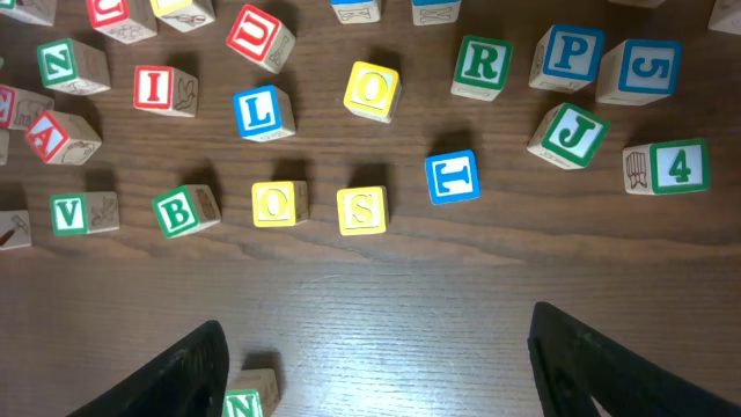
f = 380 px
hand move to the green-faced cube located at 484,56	7.0 centimetres to the right, 6.0 centimetres up and 17.3 centimetres forward
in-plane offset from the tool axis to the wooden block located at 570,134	12.0 centimetres to the right and 1.8 centimetres up
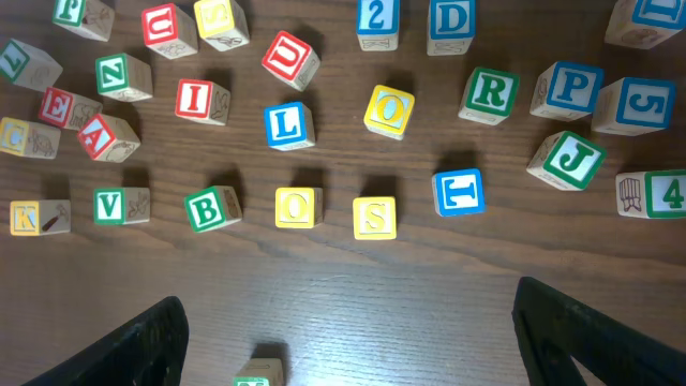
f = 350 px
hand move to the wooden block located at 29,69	27.9 centimetres to the left, 4.3 centimetres up and 25.1 centimetres forward
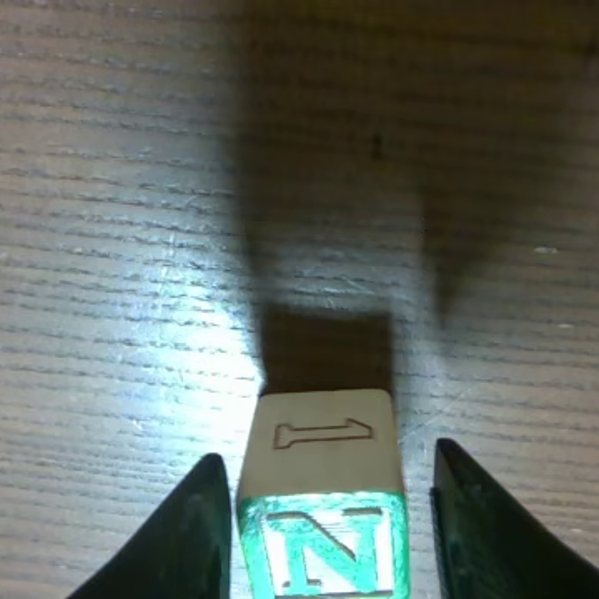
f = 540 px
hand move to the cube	0.2 centimetres to the right, 0.4 centimetres up and 0.3 centimetres back
